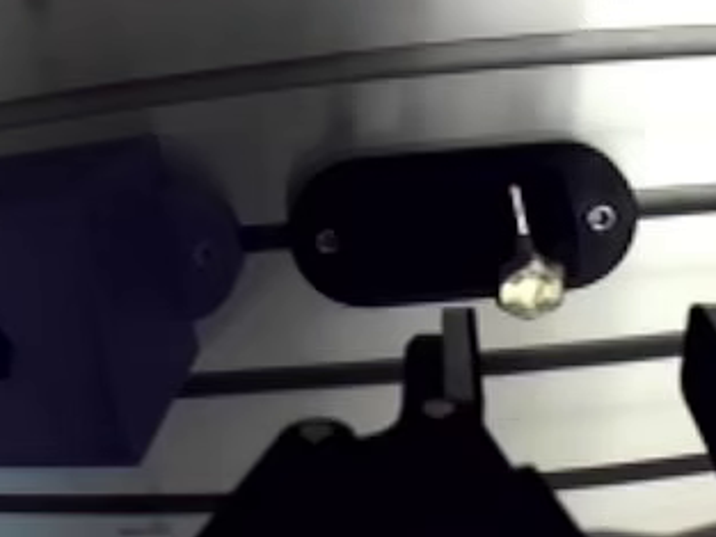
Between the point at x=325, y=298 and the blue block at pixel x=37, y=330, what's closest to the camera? The blue block at pixel x=37, y=330.
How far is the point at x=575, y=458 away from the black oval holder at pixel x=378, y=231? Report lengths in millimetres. About 109 millimetres.
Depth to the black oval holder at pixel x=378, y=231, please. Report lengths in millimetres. About 258 millimetres.
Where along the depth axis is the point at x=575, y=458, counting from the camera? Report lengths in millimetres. About 294 millimetres.
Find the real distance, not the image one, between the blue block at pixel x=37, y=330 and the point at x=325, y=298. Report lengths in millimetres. About 98 millimetres.
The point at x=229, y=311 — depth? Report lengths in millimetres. About 284 millimetres.
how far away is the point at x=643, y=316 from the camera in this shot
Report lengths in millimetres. About 273 millimetres.
